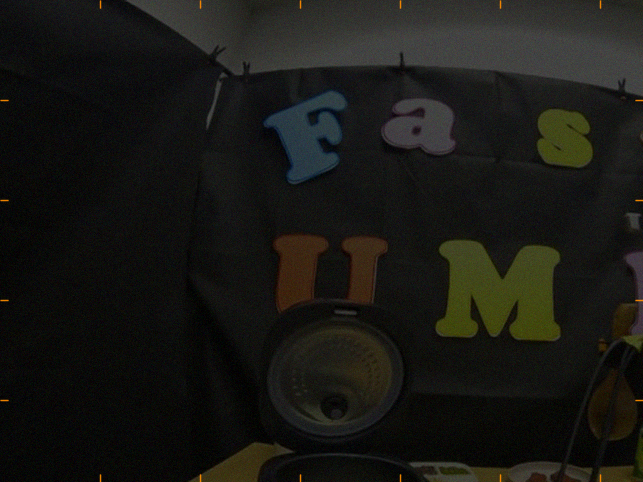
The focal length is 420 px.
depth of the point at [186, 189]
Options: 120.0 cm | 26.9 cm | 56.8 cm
120.0 cm
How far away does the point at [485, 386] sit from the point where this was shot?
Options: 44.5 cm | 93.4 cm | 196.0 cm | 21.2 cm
93.4 cm
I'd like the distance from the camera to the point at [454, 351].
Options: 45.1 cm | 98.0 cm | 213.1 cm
98.0 cm
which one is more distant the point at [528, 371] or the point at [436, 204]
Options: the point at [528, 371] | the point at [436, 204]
the point at [436, 204]
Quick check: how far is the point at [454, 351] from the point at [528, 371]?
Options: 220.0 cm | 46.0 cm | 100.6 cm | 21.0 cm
21.0 cm
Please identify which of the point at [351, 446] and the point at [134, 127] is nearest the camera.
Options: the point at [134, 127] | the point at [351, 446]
the point at [351, 446]
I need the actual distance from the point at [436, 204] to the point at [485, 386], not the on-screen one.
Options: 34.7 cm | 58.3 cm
58.3 cm
